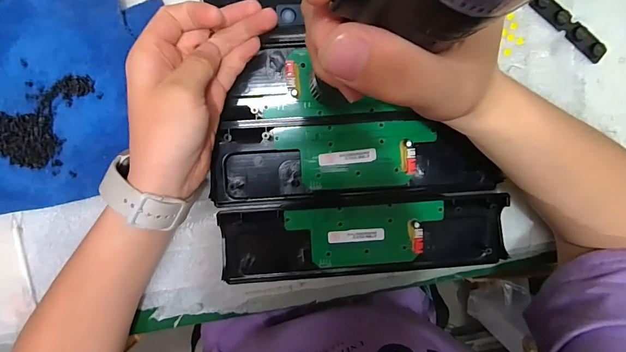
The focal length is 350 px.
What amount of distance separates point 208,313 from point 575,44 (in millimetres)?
405

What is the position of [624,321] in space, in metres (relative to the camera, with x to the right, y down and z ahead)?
(0.195, 0.091, 0.216)

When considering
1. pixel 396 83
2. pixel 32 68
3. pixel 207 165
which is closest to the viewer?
pixel 396 83

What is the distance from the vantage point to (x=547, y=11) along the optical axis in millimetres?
297

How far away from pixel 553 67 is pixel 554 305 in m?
0.202

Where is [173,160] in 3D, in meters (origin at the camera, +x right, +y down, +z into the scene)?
(-0.085, -0.009, 0.210)

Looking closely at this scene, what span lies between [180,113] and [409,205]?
0.656 feet

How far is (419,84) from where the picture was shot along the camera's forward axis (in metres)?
0.107

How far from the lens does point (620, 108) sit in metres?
0.310

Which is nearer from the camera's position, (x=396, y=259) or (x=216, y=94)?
(x=216, y=94)

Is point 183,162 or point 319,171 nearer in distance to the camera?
point 183,162

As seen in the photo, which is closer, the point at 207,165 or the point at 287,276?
the point at 207,165

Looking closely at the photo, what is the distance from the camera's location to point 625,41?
302 mm

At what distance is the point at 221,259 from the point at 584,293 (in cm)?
27.3

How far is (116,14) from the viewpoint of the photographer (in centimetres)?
26.5

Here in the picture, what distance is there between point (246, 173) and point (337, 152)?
3.16 inches

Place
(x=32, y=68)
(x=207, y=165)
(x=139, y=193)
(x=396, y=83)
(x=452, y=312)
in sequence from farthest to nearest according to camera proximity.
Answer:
(x=452, y=312) > (x=32, y=68) > (x=207, y=165) > (x=139, y=193) > (x=396, y=83)

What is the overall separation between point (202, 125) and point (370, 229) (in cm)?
16.7

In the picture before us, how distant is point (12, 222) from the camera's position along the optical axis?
0.292 m

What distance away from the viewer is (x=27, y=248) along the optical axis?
295 millimetres

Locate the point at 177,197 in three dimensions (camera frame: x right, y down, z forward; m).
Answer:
(-0.089, 0.014, 0.229)

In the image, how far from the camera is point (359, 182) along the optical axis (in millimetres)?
299

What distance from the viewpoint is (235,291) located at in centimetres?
31.1
